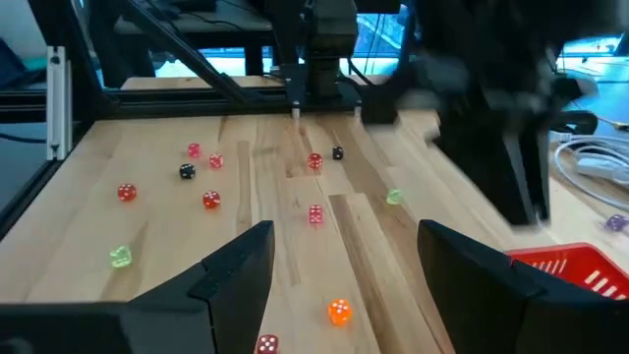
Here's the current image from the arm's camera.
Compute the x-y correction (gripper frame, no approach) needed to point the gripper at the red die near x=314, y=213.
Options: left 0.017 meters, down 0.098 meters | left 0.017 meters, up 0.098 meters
left 0.017 meters, down 0.098 meters
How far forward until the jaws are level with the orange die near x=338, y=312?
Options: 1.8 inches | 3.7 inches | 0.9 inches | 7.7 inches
3.7 inches
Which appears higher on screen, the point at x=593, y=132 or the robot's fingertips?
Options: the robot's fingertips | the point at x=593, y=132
the point at x=593, y=132
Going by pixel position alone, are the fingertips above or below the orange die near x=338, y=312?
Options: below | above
above
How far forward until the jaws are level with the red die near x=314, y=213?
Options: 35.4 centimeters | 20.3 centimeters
20.3 centimeters
